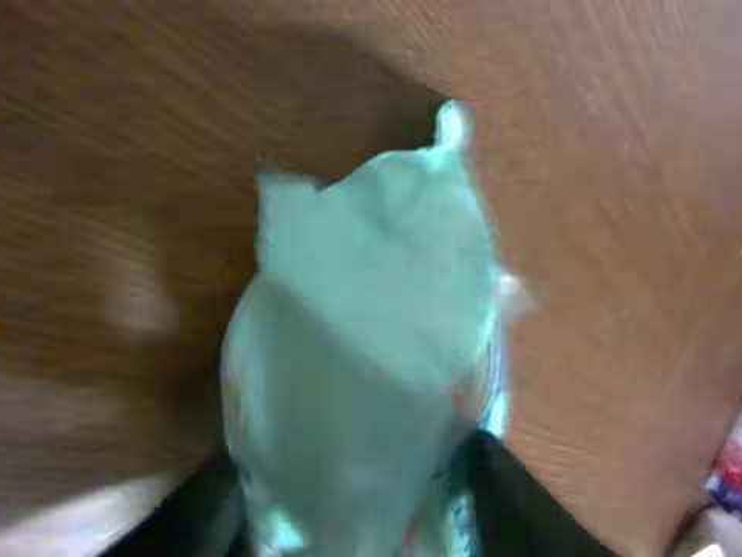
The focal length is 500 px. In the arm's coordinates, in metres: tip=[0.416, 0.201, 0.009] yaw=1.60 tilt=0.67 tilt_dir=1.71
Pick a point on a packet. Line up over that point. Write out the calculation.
Packet: at (368, 341)
Going straight down, the gripper lands at: (346, 460)
Gap right in the image ≈ 0.001 m
Gap up in the image ≈ 0.028 m
Image right, in the arm's axes = (cos(yaw), sin(yaw)) = (cos(1.60), sin(1.60)) = (-0.029, 1.000)
Image up, in the arm's axes = (-sin(yaw), cos(yaw)) = (-1.000, -0.029)
Move = gap right × image right + gap up × image up = 0.001 × (-0.029, 1.000) + 0.028 × (-1.000, -0.029) = (-0.028, 0.000) m
Goal = tip + move = (0.416, 0.201) + (-0.028, 0.000) = (0.388, 0.201) m
Distance to move = √((-0.028)² + 0.000²) = 0.028 m
Lined up to begin with (within 0.02 m)? 0.028 ≥ 0.02, so no
